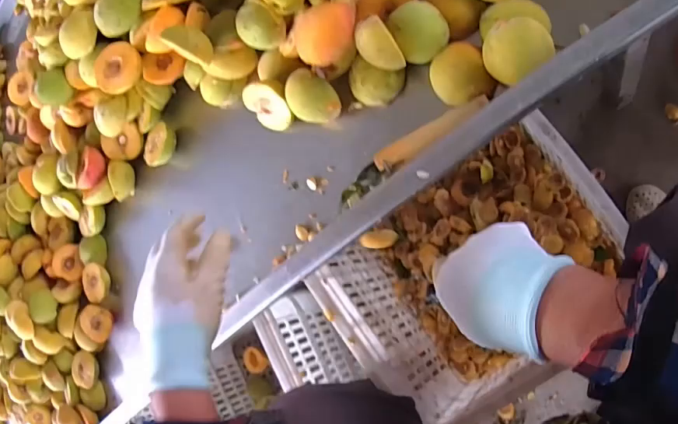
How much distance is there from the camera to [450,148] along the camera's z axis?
0.363m

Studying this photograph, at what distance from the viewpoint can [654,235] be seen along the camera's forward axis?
26.7 cm

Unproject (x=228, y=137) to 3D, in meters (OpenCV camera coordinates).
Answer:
(-0.129, -0.092, 0.554)

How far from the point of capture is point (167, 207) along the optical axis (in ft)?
1.983

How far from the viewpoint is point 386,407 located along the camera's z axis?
0.434 metres

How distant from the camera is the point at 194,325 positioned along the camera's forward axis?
35.0 cm

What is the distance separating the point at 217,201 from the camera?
0.555 metres

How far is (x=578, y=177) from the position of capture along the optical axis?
466 millimetres

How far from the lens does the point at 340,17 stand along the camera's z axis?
0.392m

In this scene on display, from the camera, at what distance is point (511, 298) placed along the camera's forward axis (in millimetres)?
278

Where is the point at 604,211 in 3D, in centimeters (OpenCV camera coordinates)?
(27.7, -1.3, 44.8)
